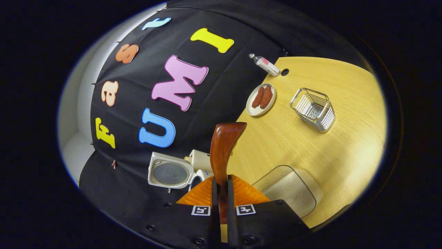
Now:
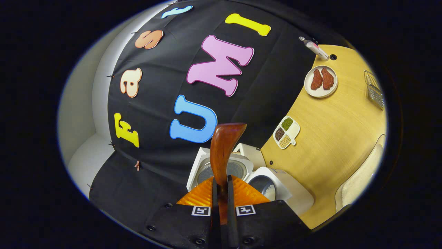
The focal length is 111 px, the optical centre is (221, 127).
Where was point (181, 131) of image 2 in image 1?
[147, 137]
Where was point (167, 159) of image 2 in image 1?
[137, 160]
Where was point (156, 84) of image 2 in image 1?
[129, 97]
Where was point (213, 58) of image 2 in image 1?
[172, 78]
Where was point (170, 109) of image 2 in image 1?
[139, 119]
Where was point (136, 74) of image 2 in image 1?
[114, 86]
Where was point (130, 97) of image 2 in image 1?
[109, 105]
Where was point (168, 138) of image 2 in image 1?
[138, 142]
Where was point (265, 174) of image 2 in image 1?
[200, 175]
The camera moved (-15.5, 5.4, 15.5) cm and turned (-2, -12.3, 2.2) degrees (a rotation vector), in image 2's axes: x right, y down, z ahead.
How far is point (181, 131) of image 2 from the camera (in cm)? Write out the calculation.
In image 1: (147, 137)
Lens distortion: too large to triangulate
Estimated depth: about 70.2 cm
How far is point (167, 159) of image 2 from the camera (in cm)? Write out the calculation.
In image 1: (137, 160)
Lens distortion: too large to triangulate
Estimated depth: about 73.3 cm
